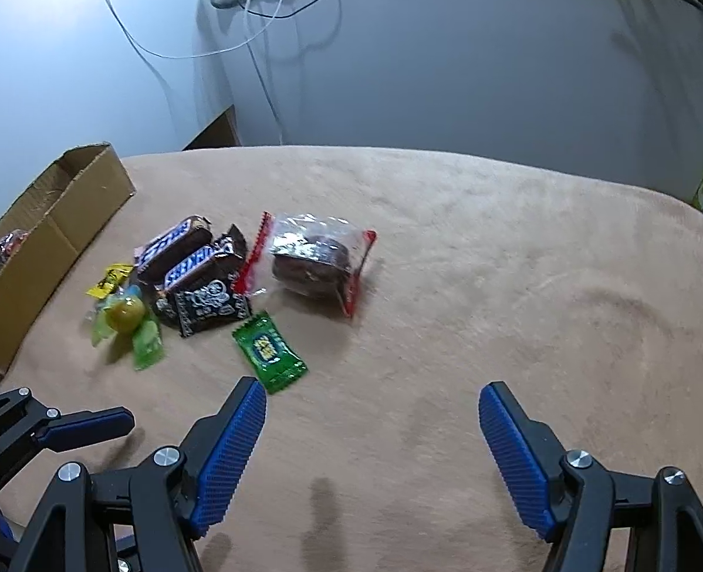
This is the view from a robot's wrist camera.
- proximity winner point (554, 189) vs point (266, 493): Point (266, 493).
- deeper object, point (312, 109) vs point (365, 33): Point (312, 109).
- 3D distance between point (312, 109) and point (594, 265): 692 millimetres.
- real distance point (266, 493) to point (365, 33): 696 millimetres.
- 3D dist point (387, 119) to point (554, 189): 529 millimetres.
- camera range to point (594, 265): 191 millimetres.
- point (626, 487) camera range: 57 millimetres.
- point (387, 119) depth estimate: 685 millimetres.
